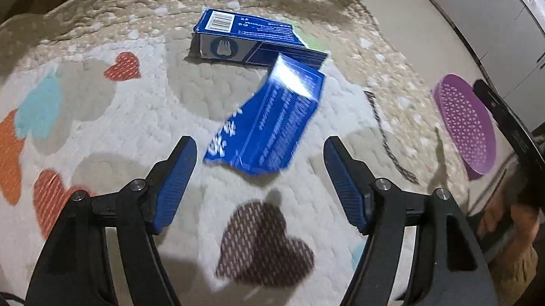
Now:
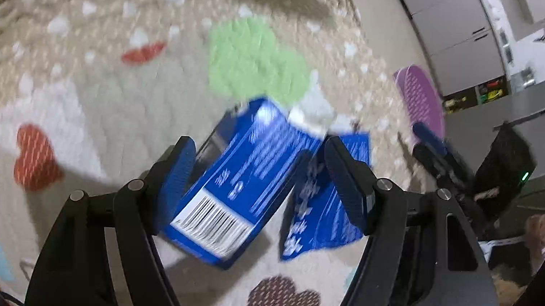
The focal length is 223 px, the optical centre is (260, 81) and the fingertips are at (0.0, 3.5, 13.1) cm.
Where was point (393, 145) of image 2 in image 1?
[417, 123]
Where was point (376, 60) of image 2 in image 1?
[394, 53]
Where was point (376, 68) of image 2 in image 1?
[394, 59]
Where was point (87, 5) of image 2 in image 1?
[181, 4]
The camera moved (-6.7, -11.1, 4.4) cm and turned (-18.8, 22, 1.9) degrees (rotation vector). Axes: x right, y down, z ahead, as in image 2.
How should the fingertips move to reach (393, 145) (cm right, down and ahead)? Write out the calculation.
Match in image 1: (417, 123)
Lens distortion: large, but it has little effect on this depth
With the camera's turn undone = (417, 123) rotated by (18.8, -22, -1.9) degrees = (311, 44)
Disparity in y = 44 - 145 = -101 px
Pixels from centre = 44 - 81 = -37 px
Depth = (focal length * move down - pixels from centre * move ahead) / disparity = (223 * (-11.1) - (-37) * 4.4) / (-101) = (-2475.3 - (-162.8)) / (-101) = -2312.5 / (-101) = 22.9 cm
Right of the camera ≈ 16.1 cm
Down from the camera ≈ 7.9 cm
Offset = (right, down, depth) - fingertips = (16.1, 7.9, 22.9) - (0.0, 3.5, 13.1) = (16.1, 4.4, 9.8) cm
Would the fingertips close on that exact spot? no
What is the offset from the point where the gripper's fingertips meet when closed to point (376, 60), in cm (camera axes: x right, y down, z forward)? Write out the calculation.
Match in image 1: (394, 53)
Lens distortion: large, but it has little effect on this depth
With the camera's turn undone = (394, 53) rotated by (18.8, -22, -1.9) degrees = (300, -21)
Disparity in y = -21 - 60 = -81 px
Pixels from centre = -21 - 81 = -102 px
Depth = (focal length * move down - pixels from centre * move ahead) / disparity = (223 * (-11.1) - (-102) * 4.4) / (-81) = (-2475.3 - (-448.8)) / (-81) = -2026.5 / (-81) = 25.0 cm
Right of the camera ≈ 14.4 cm
Down from the camera ≈ -2.7 cm
Offset = (right, down, depth) - fingertips = (14.4, -2.7, 25.0) - (0.0, 3.5, 13.1) = (14.4, -6.2, 11.9) cm
Would the fingertips close on that exact spot? no
